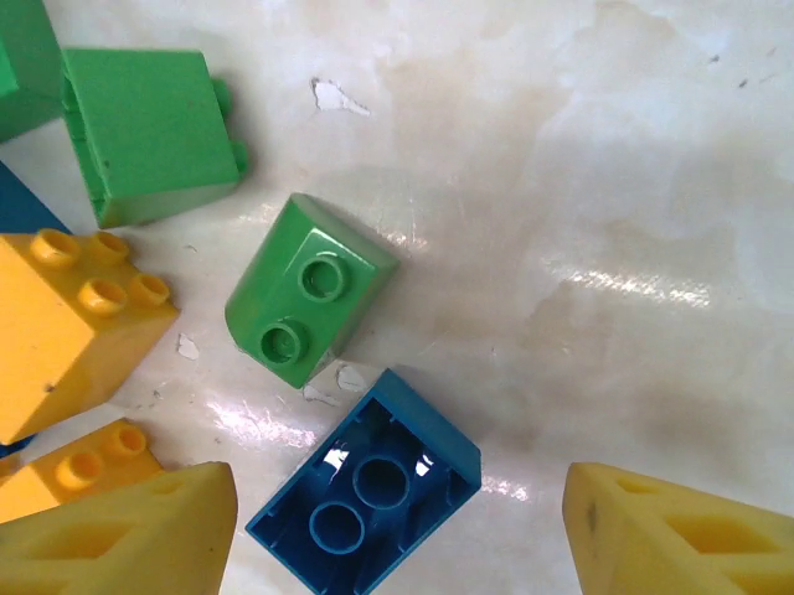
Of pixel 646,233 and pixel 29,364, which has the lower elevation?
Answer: pixel 646,233
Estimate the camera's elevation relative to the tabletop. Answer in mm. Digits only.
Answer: 123
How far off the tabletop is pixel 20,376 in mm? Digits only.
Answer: 32
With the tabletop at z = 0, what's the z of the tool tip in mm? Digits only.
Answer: 36
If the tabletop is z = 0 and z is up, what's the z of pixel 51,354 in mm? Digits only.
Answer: 32
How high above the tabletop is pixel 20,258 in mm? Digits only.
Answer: 31
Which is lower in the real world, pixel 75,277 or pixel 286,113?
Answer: pixel 286,113
